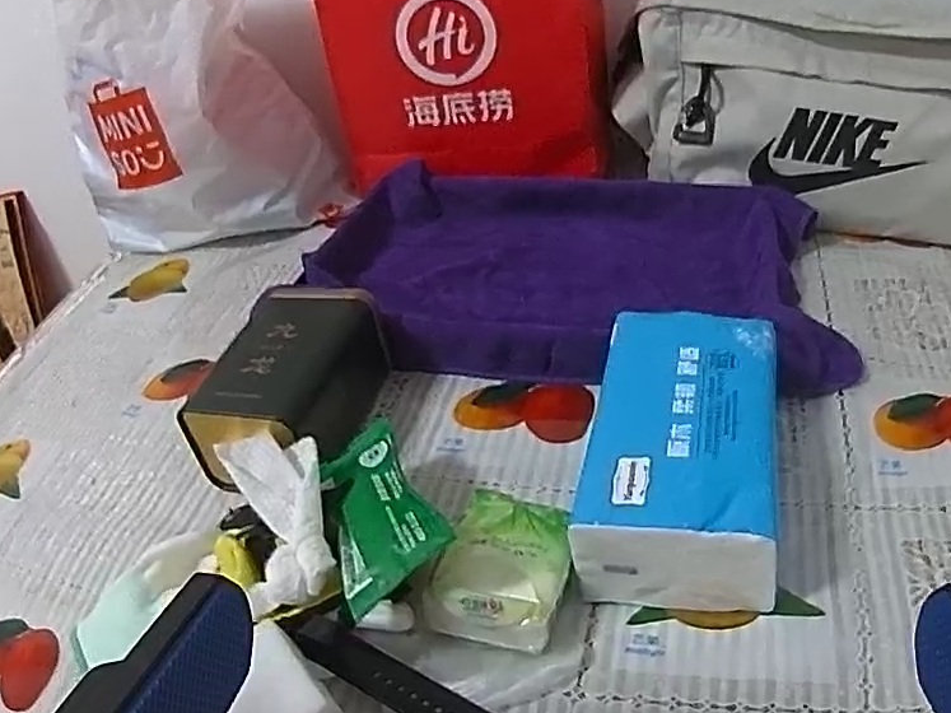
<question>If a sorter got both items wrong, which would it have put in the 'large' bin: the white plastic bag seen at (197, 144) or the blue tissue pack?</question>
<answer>the blue tissue pack</answer>
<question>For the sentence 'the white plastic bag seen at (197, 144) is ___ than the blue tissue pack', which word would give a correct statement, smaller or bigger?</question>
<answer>bigger</answer>
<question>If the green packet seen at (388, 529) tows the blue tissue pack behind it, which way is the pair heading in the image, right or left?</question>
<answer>left</answer>
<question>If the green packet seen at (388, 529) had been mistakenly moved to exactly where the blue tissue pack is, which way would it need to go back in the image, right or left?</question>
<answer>left</answer>
